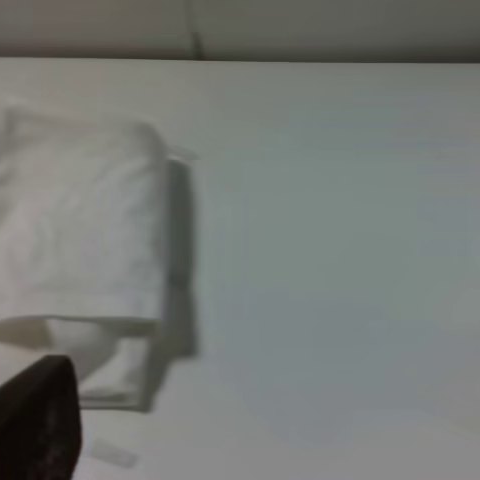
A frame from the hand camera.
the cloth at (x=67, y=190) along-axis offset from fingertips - 34.8 centimeters
